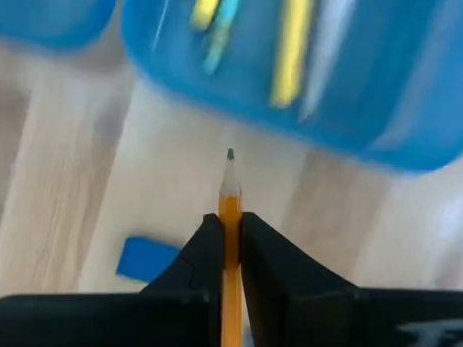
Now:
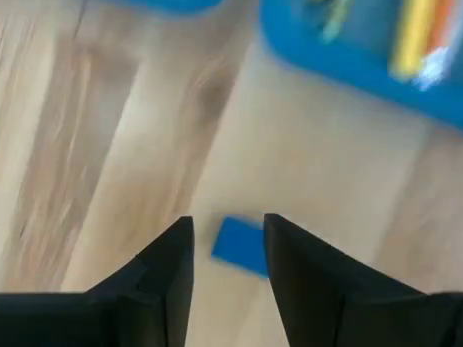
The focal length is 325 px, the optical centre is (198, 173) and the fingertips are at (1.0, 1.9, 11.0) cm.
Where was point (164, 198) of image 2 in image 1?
[70, 223]
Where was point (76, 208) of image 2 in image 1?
out of view
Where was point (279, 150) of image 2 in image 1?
[175, 171]
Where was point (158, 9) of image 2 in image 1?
[40, 47]
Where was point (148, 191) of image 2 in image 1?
[54, 217]
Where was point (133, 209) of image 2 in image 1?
[41, 235]
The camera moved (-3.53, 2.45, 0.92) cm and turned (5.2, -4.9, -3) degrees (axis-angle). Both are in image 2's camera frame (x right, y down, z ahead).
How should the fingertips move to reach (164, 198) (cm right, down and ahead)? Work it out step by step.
Match in image 1: (70, 223)
Lens distortion: small
Corrected for the turn = (70, 223) rotated by (-5.2, 4.9, 3) degrees = (96, 246)
Disparity in x = 96 - 164 = -68 px
Pixels from centre = 96 - 198 = -102 px
Depth = (focal length * move right - pixels from centre * move ahead) / disparity = (325 * (-3.53) - (-102) * 0.92) / (-68) = (-1147.25 - (-93.84)) / (-68) = -1053.41 / (-68) = 15.5 cm
Right of the camera = (x - centre x) * depth / focal length = (164 - 198) * 15.5 / 325 = -1.6 cm
Down from the camera = (y - centre y) * depth / focal length = (198 - 173) * 15.5 / 325 = 1.2 cm
From the fingertips = (right, down, depth) - fingertips = (-1.6, 1.2, 15.5) - (1.0, 1.9, 11.0) = (-2.6, -0.7, 4.5) cm
Between the fingers? no
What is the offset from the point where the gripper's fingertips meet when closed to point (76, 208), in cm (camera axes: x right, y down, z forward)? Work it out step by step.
Match in image 1: out of view, so can't triangulate
Depth by eye ≈ 15.4 cm
Right of the camera = (x - centre x) * depth / focal length = (76 - 198) * 15.4 / 325 = -5.8 cm
Down from the camera = (y - centre y) * depth / focal length = (208 - 173) * 15.4 / 325 = 1.7 cm
From the fingertips = (right, down, depth) - fingertips = (-5.8, 1.7, 15.4) - (1.0, 1.9, 11.0) = (-6.8, -0.2, 4.4) cm
Between the fingers? no
